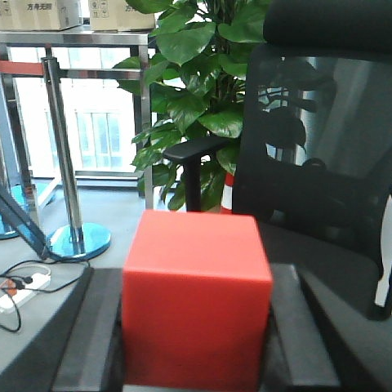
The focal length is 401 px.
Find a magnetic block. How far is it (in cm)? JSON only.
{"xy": [196, 302], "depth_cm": 8.3}
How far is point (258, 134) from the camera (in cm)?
120.3
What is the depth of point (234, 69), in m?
1.315
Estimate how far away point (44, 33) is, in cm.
159.9
